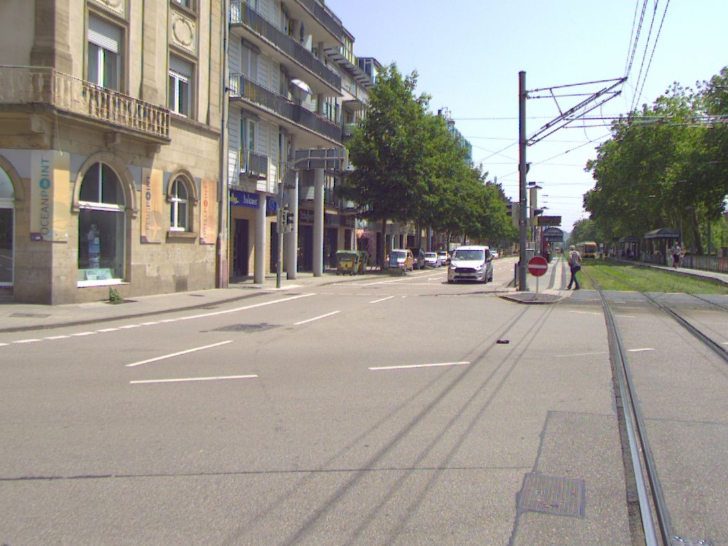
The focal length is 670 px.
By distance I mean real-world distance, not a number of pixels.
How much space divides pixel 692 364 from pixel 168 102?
18105 mm

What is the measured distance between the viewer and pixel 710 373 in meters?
8.42

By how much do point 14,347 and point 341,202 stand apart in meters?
41.9

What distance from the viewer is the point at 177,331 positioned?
42.4 ft

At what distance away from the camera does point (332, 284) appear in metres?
29.2

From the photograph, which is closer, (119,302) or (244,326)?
(244,326)

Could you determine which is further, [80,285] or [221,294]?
[221,294]

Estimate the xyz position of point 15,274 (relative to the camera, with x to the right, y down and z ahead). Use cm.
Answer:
(-869, 4, 1605)

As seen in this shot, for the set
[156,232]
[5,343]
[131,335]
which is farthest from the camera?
[156,232]

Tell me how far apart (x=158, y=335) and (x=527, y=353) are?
6.66 m

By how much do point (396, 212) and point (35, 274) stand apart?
29949 mm

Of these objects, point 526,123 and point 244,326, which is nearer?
point 244,326

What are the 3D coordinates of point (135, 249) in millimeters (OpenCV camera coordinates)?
(-6839, -688, 19454)

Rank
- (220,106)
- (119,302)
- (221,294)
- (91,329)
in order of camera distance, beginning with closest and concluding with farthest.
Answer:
(91,329)
(119,302)
(221,294)
(220,106)

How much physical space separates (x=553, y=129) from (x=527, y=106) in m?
1.30

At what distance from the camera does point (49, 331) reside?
1285 centimetres

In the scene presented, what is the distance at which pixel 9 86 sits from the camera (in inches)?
590

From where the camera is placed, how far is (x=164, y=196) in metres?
20.8

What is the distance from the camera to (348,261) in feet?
129

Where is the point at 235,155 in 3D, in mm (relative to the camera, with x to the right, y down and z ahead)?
(-5112, -4472, 25870)

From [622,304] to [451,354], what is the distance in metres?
10.4

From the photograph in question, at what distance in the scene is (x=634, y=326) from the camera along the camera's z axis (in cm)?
1347

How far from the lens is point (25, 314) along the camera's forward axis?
14568 mm
